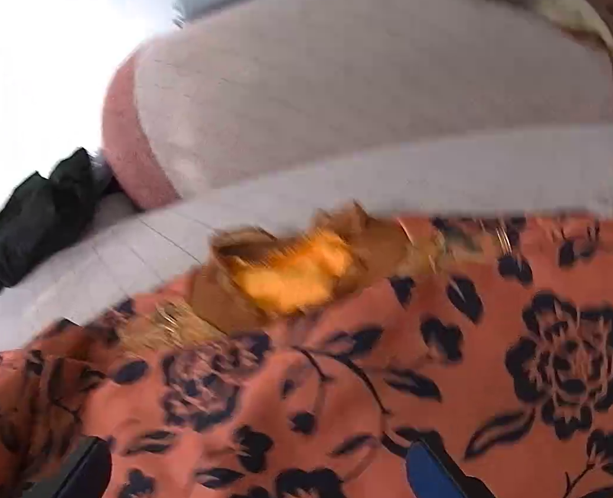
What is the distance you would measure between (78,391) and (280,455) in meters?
0.167

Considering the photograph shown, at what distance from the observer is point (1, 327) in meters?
0.339

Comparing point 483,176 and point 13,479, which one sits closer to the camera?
point 13,479

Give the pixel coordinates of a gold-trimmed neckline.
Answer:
(297,270)

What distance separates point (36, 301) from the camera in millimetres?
352

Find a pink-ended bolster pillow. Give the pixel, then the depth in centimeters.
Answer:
[309,110], 39.0 centimeters

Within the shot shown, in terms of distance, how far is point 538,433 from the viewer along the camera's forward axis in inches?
4.78

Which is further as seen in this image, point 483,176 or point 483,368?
point 483,176

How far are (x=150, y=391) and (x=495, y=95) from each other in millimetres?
451

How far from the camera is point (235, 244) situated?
0.862 ft

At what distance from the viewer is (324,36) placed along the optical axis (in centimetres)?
36.2

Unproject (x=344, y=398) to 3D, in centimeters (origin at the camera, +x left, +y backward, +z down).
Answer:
(-1.8, -15.2, 6.5)

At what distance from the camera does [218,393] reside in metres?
0.173

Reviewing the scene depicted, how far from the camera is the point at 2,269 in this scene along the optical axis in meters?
0.374

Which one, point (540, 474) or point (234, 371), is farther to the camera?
point (234, 371)

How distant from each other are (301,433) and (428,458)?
79 millimetres

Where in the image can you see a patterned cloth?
[604, 4]

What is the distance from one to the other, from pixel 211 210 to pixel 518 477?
351 mm

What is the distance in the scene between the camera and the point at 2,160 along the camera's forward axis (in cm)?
69.1

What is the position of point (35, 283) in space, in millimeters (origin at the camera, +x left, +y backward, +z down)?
(352, -381, 27)
